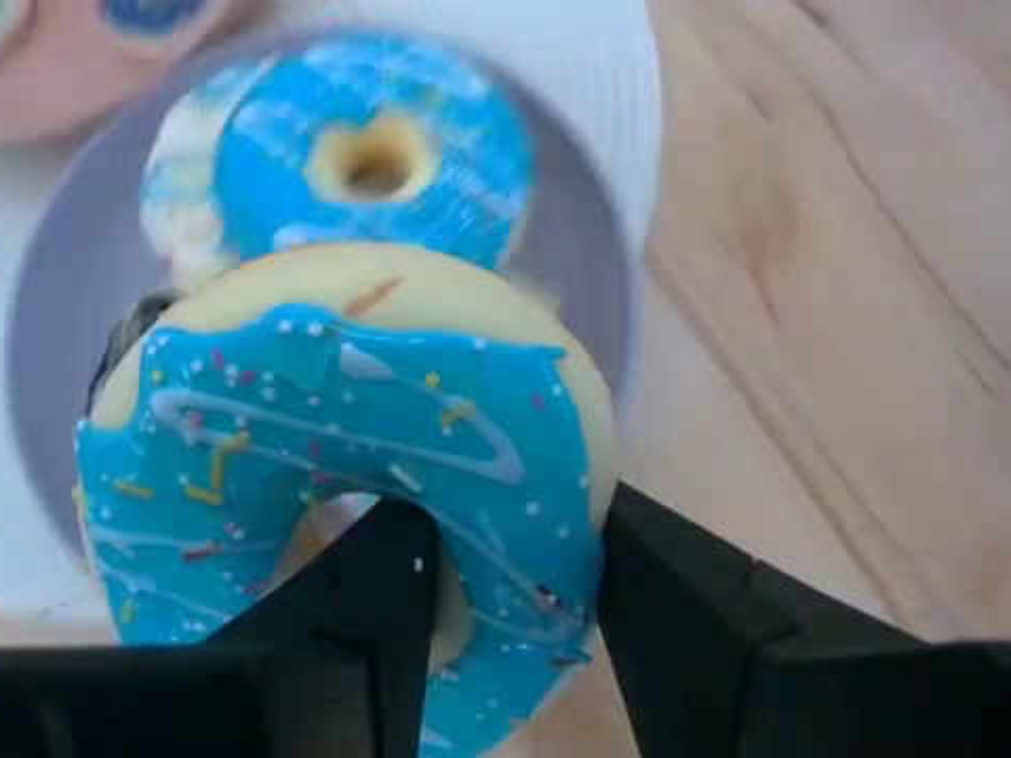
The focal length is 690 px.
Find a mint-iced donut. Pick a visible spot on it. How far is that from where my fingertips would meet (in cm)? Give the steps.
Where the fingertips would meet: at (510, 500), depth ≈ 10.9 cm
Mint-iced donut: at (361, 369), depth ≈ 7.9 cm
Ahead = object depth - fingertip depth = 7.9 - 10.9 = -3.0 cm
Right of the fingertips ≈ -2.0 cm
Down from the fingertips ≈ -2.0 cm
Straight-line distance = √(ahead² + right² + down²) = √((-3.0)² + (-2.0)² + (-2.0)²) = 4.1 cm
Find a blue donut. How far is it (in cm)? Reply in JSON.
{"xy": [285, 116], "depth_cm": 17.5}
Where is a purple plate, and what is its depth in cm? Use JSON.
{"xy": [93, 270], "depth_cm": 23.5}
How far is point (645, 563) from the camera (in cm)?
8.0
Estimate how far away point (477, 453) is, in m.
0.082
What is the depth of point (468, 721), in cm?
9.8
